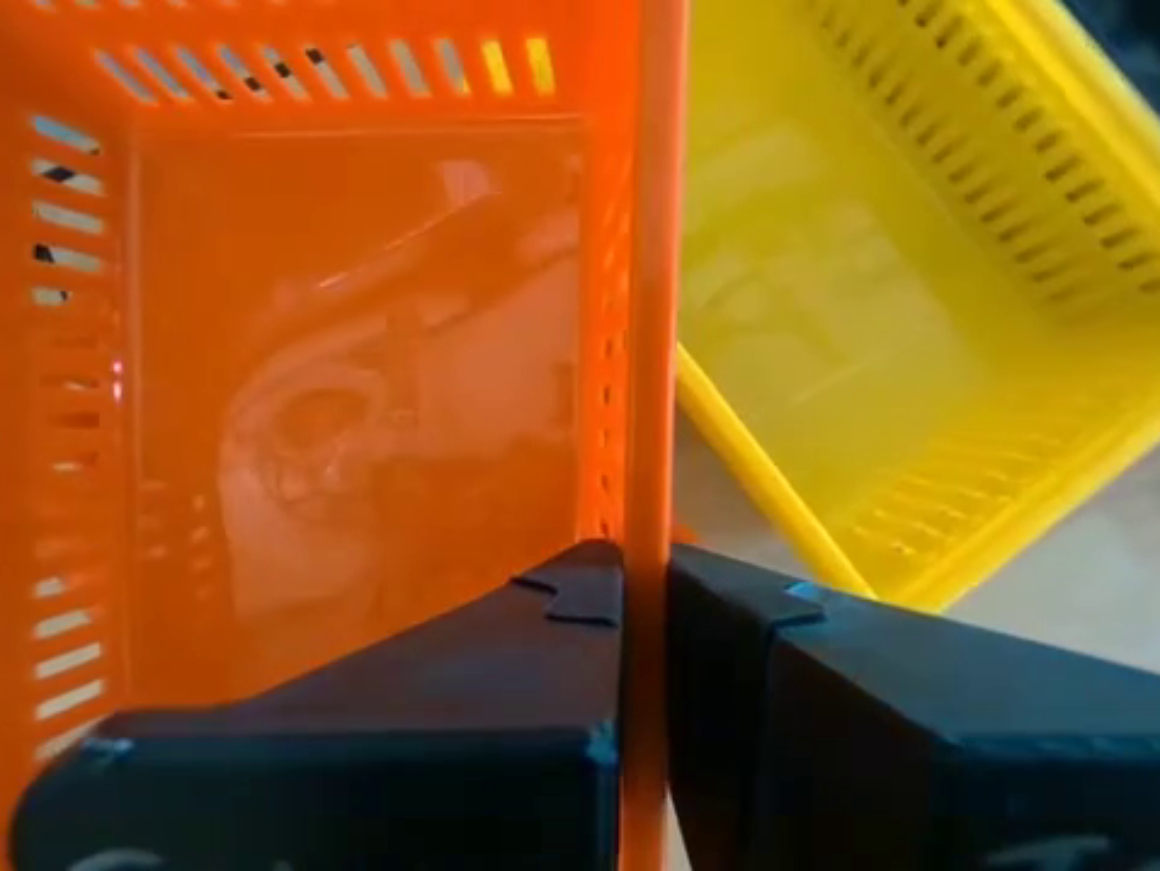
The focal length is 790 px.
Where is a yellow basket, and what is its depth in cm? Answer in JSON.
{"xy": [986, 289], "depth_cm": 23.4}
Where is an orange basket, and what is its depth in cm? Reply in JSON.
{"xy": [219, 255], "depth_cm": 19.4}
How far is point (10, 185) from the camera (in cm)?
16.5
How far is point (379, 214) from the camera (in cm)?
19.1
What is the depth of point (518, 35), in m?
0.163
